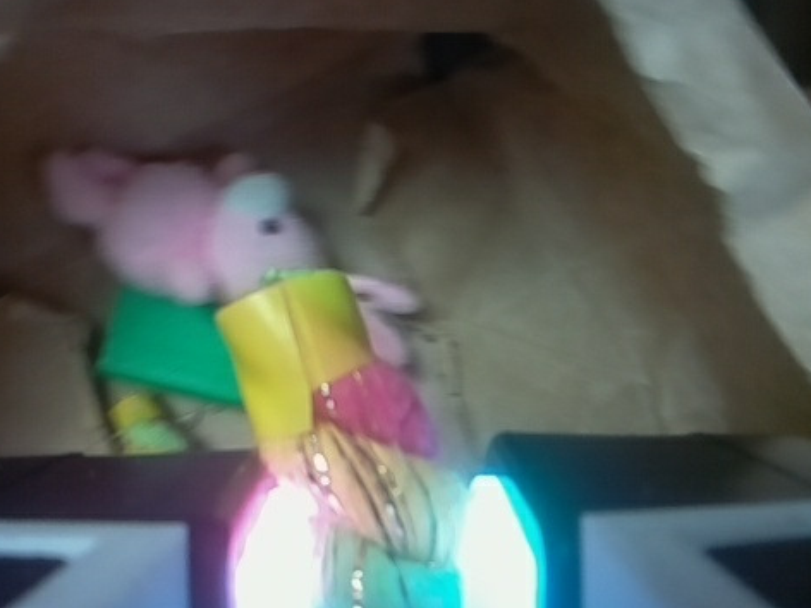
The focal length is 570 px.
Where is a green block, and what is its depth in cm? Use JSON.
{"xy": [165, 347], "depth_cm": 17.6}
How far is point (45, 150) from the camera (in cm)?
18.3
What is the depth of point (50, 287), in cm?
20.1
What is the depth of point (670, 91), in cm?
8.7
